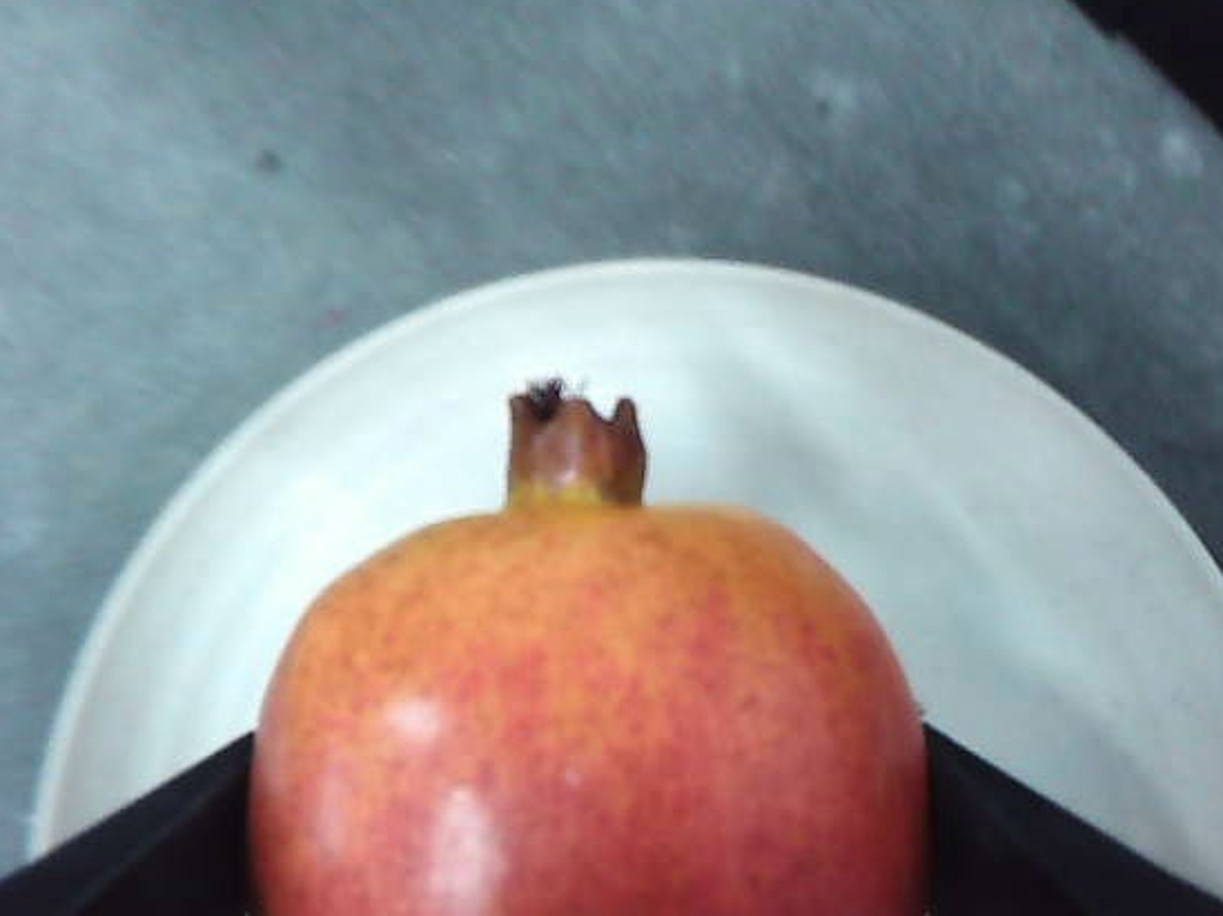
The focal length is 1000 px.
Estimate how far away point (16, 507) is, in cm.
21.5
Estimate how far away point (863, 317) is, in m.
0.171
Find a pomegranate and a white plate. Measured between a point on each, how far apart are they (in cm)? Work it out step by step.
Pomegranate: pixel (589, 790), depth ≈ 8.4 cm
White plate: pixel (1072, 636), depth ≈ 17.3 cm
Difference across the image ≈ 8.3 cm
Depth difference = 17.3 − 8.4 = 8.9 cm
Total distance = √(difference across the image² + depth difference²) = √(8.3² + 8.9²) = 12.2 cm
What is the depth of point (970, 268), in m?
0.192
